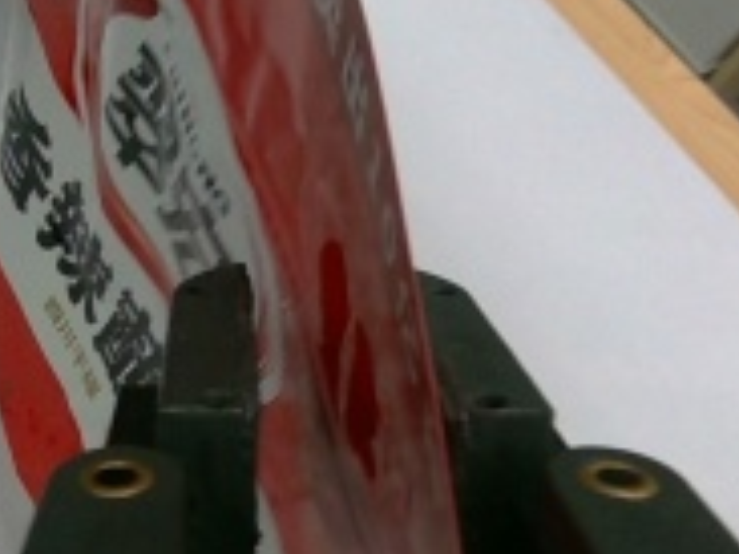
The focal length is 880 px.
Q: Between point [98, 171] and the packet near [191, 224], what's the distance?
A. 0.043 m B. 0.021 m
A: A
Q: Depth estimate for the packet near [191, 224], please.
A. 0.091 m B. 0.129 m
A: B
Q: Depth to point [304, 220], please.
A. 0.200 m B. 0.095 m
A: B
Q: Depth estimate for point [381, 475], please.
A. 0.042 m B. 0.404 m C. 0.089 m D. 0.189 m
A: C
